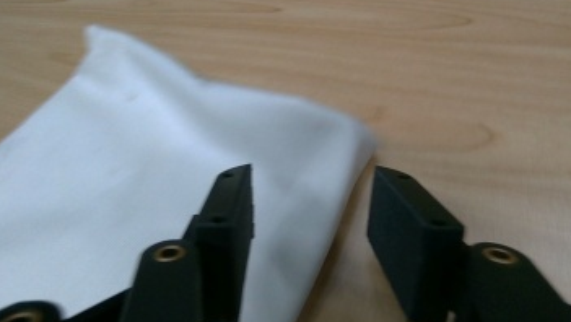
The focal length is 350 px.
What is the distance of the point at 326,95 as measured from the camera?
0.529ft

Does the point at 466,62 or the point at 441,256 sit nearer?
the point at 441,256

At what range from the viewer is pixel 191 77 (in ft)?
0.595

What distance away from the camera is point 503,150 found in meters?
0.130

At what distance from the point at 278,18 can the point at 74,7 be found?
0.164 meters

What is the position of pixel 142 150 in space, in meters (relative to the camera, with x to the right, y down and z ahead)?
(-0.067, -0.005, 0.164)

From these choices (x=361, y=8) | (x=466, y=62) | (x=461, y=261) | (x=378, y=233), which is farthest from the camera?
(x=361, y=8)

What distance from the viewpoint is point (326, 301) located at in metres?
0.114

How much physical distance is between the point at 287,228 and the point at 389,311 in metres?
0.044

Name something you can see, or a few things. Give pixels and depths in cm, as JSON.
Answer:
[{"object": "cloth", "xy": [122, 212], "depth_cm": 14.9}]

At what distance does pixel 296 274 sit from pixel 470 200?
69mm

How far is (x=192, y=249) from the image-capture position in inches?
2.41

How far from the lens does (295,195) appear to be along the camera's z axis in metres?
0.101

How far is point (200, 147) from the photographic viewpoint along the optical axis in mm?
153

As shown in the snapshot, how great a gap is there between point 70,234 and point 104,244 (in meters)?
0.019

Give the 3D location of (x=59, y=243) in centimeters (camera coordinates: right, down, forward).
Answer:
(-9.6, 3.5, 14.6)

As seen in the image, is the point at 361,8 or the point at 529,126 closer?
the point at 529,126

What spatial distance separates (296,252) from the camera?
0.095 m
